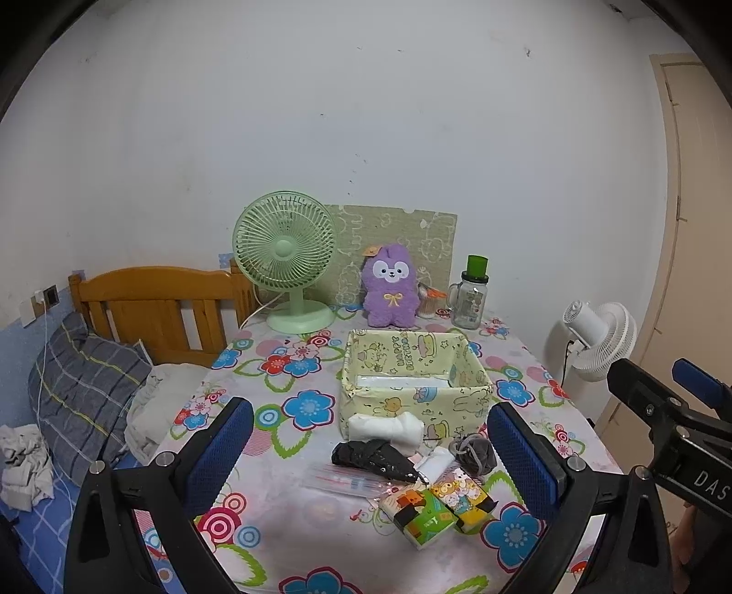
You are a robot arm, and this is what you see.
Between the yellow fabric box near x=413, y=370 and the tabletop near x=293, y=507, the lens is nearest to the tabletop.
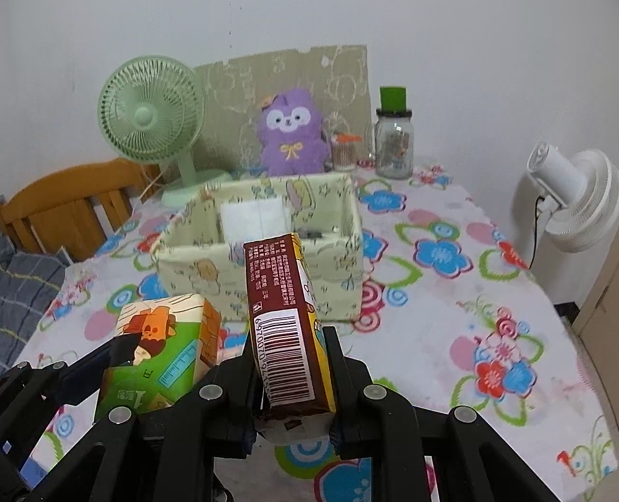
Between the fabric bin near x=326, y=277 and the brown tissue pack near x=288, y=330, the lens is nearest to the brown tissue pack.
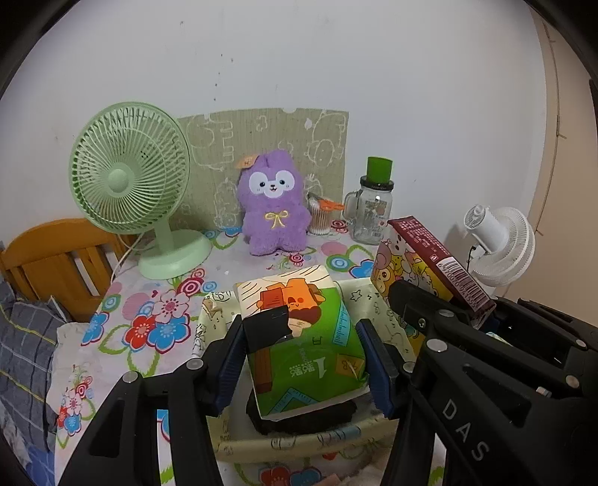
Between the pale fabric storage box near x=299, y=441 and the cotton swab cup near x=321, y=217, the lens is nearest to the pale fabric storage box.
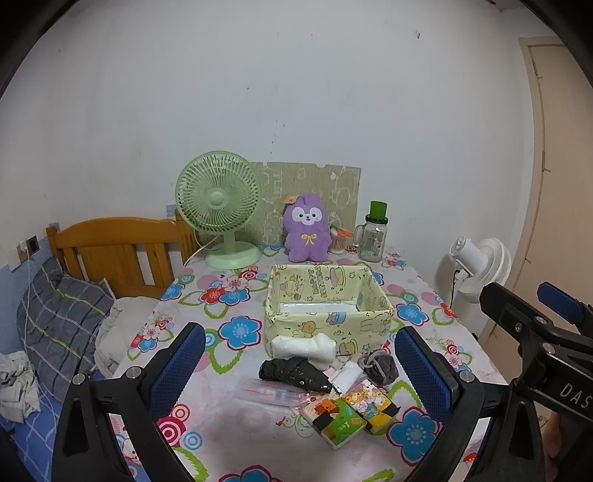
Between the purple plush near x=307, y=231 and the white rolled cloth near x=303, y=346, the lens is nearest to the white rolled cloth.
